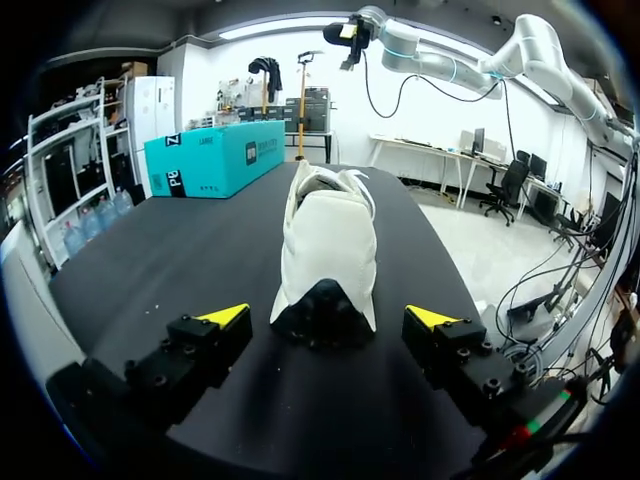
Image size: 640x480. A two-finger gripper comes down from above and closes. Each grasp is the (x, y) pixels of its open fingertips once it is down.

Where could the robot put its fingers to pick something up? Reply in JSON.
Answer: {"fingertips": [[269, 231], [393, 245]]}

